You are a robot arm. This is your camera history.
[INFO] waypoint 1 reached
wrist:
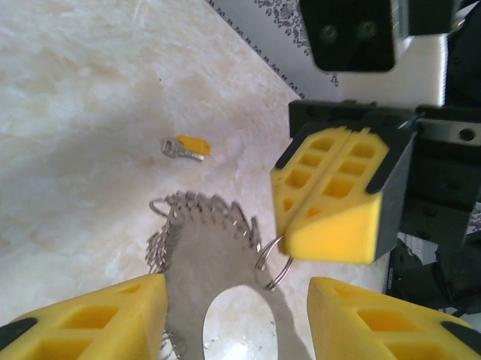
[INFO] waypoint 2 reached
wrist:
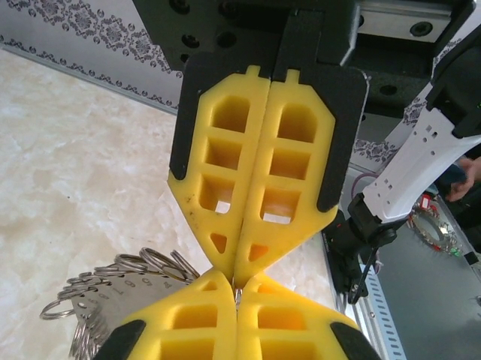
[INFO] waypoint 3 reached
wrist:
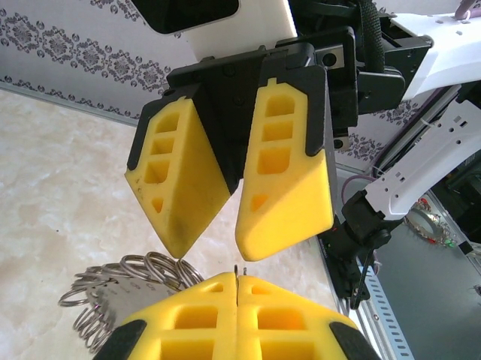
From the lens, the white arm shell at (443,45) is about 22.9 centimeters away.
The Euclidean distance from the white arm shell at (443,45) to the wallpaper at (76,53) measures 61.8 centimeters.
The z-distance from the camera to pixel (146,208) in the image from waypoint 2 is 45.6 centimeters.
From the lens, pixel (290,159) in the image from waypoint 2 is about 8.6 centimeters away.
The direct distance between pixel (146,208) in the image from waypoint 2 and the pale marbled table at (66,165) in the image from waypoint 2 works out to 13.3 centimeters.
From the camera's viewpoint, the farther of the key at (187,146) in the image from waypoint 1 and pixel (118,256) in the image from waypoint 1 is the key at (187,146) in the image from waypoint 1.
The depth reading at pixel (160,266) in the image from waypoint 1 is 27.4 centimeters.
